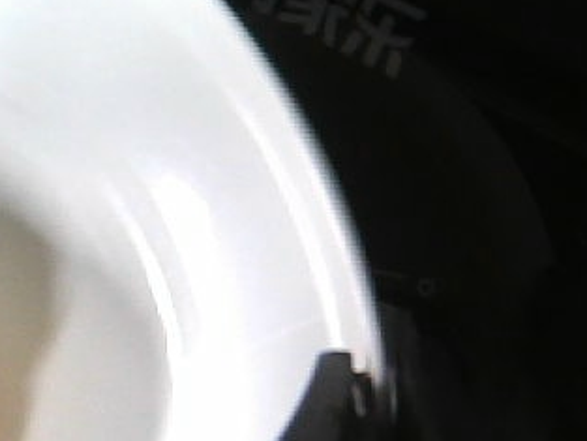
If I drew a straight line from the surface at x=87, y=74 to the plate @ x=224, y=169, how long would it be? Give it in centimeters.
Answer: 3.0 centimeters.
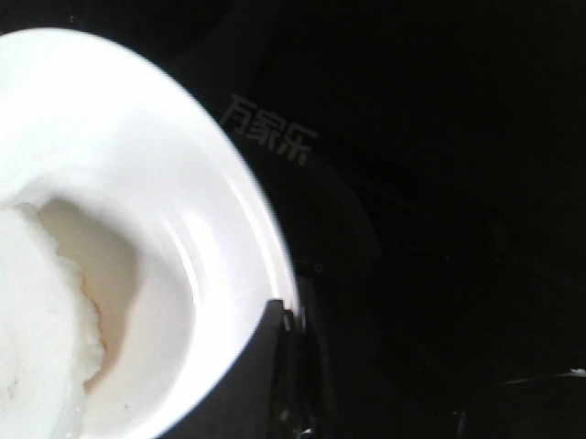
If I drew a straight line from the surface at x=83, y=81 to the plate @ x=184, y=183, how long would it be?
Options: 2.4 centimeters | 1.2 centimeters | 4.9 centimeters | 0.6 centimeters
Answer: 4.9 centimeters
